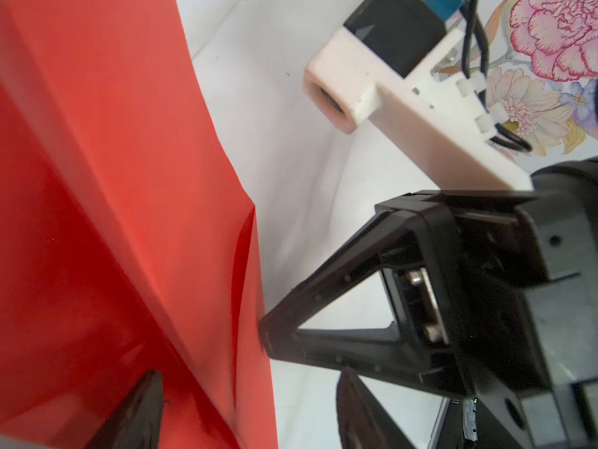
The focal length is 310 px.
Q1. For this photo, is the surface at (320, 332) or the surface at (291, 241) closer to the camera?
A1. The surface at (320, 332)

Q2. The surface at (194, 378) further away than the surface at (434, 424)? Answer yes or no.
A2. No

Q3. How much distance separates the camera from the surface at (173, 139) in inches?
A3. About 4.9in

